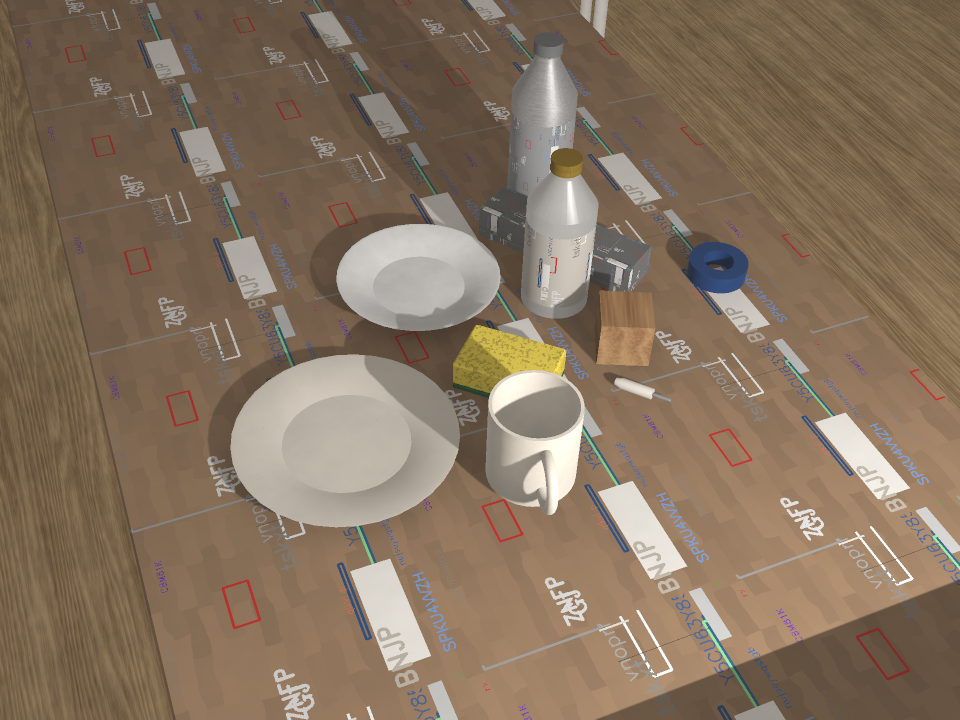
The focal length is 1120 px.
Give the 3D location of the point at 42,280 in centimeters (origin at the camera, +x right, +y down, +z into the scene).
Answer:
(-87.0, -15.8, 222.7)

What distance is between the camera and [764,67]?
287.2 centimetres

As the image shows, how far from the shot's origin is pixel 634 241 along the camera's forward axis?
116.9 cm

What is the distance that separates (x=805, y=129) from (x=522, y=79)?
1.703 meters

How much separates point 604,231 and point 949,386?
117.9cm

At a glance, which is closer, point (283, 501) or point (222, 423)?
point (283, 501)

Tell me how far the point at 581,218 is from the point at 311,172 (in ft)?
1.291

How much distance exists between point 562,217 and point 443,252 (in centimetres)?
18.6

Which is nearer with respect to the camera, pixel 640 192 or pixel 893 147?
pixel 640 192

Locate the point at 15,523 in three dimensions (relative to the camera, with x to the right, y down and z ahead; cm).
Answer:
(-75.1, 26.4, 180.9)

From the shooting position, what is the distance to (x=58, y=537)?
5.877ft

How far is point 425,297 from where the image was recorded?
1.149 metres

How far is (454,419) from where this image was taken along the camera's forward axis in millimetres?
1017

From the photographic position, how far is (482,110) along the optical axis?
1405mm

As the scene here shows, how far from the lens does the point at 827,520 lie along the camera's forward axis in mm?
964

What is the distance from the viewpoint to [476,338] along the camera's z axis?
3.498ft

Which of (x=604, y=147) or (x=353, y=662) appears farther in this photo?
(x=604, y=147)

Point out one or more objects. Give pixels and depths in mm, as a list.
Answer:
- mug [533,458]: 921 mm
- bottle [559,239]: 1064 mm
